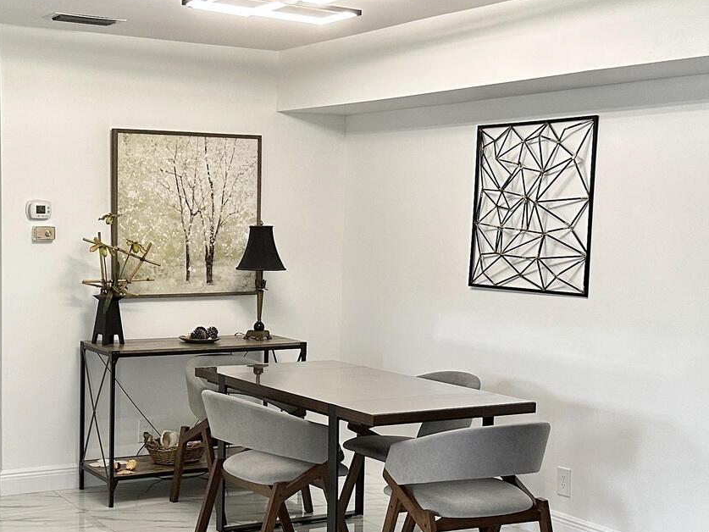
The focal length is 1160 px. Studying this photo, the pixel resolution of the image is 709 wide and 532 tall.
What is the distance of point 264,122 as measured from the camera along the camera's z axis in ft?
23.2

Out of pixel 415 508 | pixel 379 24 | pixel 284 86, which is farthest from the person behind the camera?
pixel 284 86

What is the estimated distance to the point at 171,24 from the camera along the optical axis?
5.95 metres

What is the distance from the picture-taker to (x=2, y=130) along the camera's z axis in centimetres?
610

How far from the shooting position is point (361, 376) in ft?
18.7

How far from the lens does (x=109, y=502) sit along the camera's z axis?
608 cm

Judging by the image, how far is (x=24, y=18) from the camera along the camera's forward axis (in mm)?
5818

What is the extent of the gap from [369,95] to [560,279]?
1.46 m

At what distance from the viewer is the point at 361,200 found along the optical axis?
722 cm

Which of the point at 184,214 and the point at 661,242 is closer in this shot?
the point at 661,242

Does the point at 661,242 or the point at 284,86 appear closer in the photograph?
the point at 661,242

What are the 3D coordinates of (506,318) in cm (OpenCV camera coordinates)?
(78, 28, 610)

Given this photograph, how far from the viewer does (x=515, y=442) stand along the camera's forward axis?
15.1 feet

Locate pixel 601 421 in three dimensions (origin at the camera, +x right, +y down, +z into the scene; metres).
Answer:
(1.16, 0.74, 5.55)

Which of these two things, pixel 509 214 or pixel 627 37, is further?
pixel 509 214

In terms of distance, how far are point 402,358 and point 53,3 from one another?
282cm

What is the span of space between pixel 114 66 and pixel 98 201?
29.6 inches

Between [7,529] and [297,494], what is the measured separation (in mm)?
1548

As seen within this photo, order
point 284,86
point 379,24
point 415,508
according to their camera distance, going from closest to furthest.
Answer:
point 415,508, point 379,24, point 284,86

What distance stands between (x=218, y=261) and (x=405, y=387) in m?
1.93

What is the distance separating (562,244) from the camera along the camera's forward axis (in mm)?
5787

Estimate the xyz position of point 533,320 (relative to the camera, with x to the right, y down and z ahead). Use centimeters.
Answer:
(89, 28, 595)

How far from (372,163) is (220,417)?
2562mm
